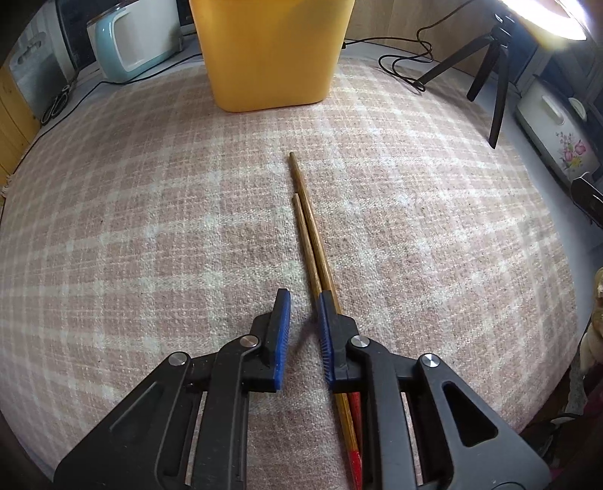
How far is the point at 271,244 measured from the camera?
14.6 centimetres

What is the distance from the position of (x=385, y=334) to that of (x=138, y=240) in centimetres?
18.0

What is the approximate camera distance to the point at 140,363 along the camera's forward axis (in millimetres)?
105

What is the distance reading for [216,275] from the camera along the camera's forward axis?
0.135 m

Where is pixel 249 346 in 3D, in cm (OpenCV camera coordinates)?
(-1.9, 3.8, 7.5)

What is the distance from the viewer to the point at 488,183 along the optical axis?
0.197 metres

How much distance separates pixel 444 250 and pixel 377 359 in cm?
12.9

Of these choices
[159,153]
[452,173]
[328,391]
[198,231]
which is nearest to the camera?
[328,391]

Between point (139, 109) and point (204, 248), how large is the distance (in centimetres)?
21.8

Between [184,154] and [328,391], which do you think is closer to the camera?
[328,391]

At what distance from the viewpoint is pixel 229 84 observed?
163 millimetres

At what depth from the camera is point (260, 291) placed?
0.134 m

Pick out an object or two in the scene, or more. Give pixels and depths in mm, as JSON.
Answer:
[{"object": "checked mat", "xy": [150, 233], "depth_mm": 141}, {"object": "yellow bin", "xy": [272, 53], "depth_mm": 141}]

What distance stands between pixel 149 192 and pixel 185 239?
5.9 cm

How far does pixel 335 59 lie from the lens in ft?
0.548

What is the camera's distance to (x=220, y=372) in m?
0.060

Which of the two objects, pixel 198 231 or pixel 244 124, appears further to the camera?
pixel 244 124

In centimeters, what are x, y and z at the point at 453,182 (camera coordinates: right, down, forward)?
(14.8, -5.5, 18.8)
